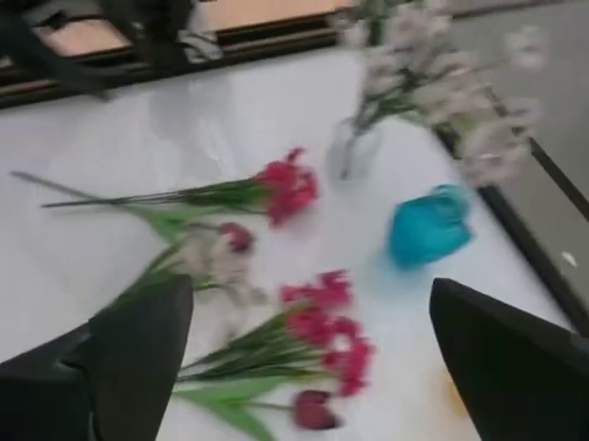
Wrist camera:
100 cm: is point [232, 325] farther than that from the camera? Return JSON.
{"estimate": false}
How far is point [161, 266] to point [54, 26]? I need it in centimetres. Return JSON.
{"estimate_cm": 26.6}
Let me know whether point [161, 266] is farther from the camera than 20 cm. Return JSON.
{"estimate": true}
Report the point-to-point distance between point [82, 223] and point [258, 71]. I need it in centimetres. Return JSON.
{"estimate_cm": 36.8}
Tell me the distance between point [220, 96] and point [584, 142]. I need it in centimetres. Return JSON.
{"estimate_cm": 189.3}
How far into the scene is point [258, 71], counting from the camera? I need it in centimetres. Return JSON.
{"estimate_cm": 65.9}
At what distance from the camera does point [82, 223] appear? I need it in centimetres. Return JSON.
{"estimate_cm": 48.8}
